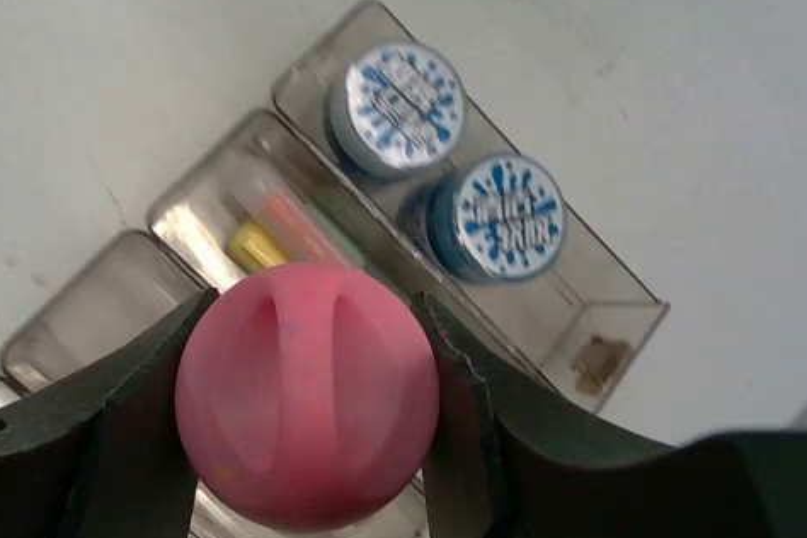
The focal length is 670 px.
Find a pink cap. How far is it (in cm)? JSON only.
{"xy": [307, 402], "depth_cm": 9.5}
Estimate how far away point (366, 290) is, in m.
0.113
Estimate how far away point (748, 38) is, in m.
0.473
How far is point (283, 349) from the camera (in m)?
0.098
